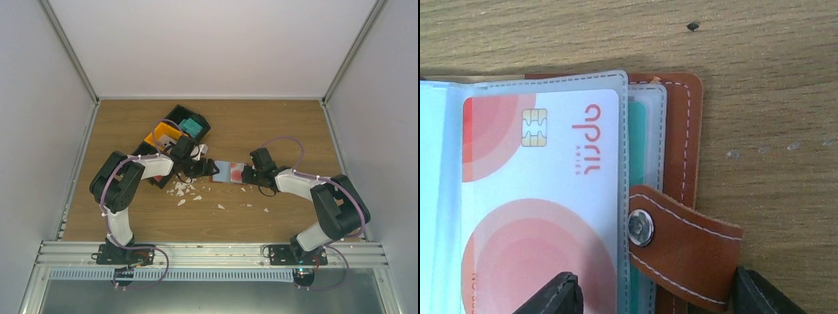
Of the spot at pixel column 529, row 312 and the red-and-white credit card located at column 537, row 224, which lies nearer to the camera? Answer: the spot at pixel column 529, row 312
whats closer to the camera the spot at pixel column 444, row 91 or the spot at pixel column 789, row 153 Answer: the spot at pixel column 789, row 153
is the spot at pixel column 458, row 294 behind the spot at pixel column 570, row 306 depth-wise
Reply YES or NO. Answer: YES
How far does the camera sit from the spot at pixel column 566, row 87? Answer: 10.5 centimetres
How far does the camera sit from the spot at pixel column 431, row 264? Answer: 12.4 centimetres
